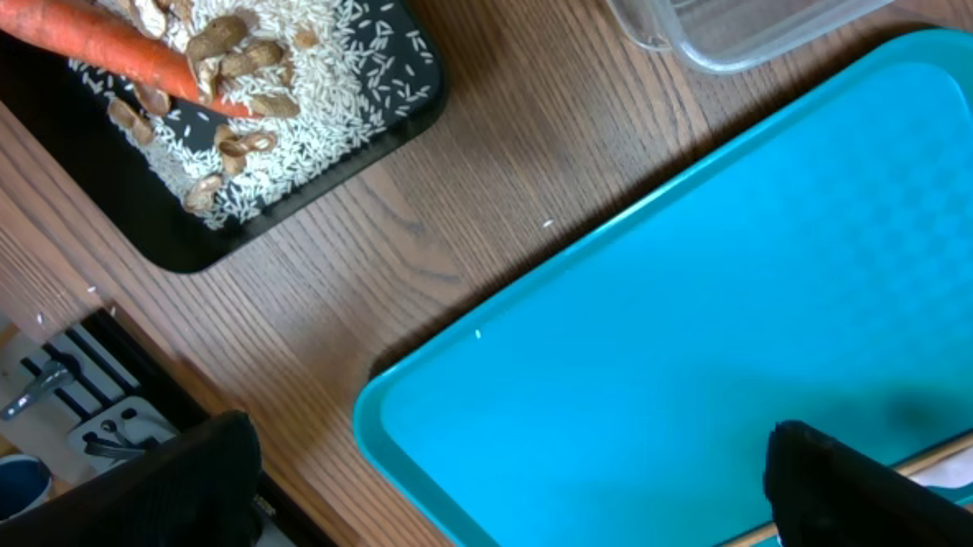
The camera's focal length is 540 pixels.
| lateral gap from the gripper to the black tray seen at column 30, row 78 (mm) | 249 left |
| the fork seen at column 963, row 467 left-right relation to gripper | right |
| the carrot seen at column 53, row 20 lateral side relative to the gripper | left |
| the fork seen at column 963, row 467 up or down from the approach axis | down |
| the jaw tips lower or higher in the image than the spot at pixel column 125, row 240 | lower |
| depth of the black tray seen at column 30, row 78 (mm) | 273 |
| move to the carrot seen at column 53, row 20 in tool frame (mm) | 215 left, 61 up, 198 forward |
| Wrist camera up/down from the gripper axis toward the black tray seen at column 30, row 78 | up |
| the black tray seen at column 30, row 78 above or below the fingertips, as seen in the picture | above |
